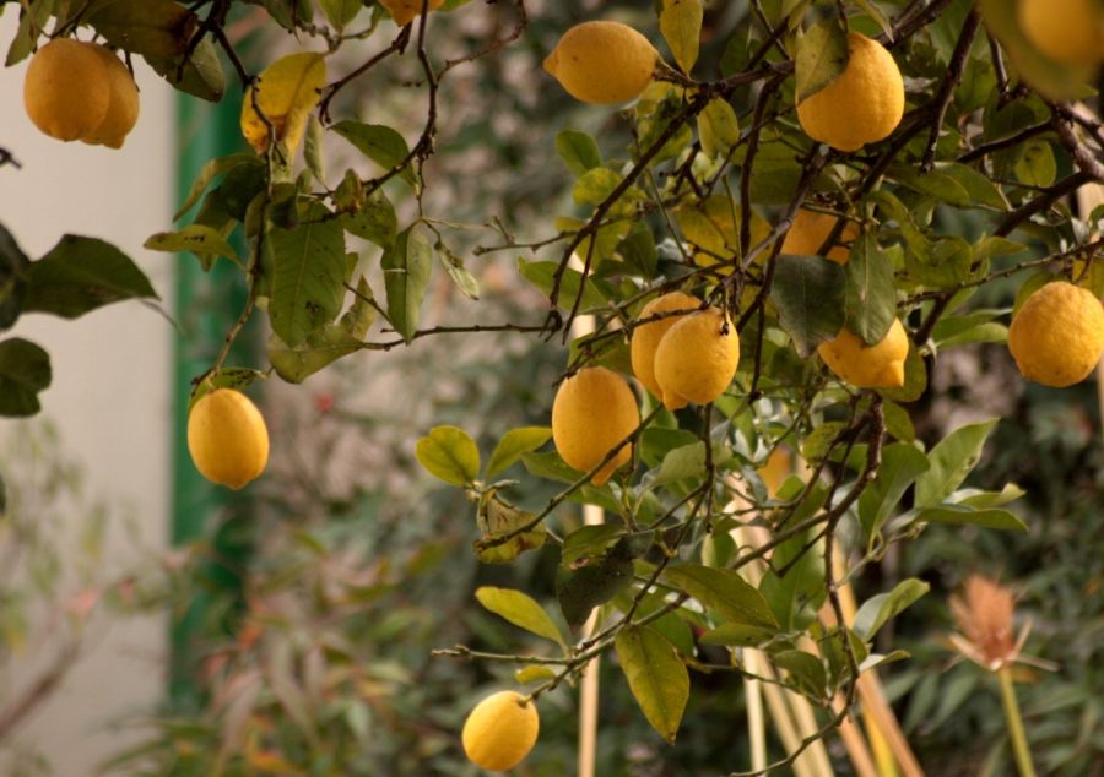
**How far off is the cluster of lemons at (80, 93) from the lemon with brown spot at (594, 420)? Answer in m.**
Approximately 0.414 meters.

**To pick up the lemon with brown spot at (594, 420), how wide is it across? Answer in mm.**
It measures about 61 millimeters.

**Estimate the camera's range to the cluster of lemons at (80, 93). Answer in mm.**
The cluster of lemons at (80, 93) sits about 1491 millimeters away.

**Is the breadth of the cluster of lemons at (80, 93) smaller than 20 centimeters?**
Yes

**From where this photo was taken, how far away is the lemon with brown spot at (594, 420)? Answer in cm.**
I'd say 161.3 centimeters.

